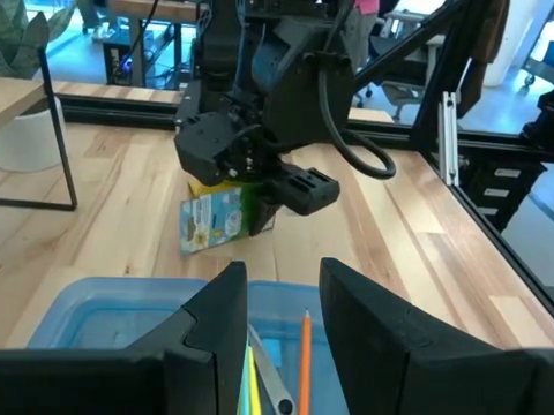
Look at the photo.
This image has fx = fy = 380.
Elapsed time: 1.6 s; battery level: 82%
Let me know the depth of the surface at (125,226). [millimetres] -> It's roughly 403 millimeters from the lens.
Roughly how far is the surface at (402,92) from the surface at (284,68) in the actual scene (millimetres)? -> I get 2209 millimeters.
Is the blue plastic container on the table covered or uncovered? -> The blue plastic container is uncovered.
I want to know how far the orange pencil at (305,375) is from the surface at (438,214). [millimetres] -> Looks like 327 millimeters.
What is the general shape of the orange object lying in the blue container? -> Long, thin and straight.
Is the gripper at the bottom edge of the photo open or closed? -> It is open.
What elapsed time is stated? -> 1.6 s
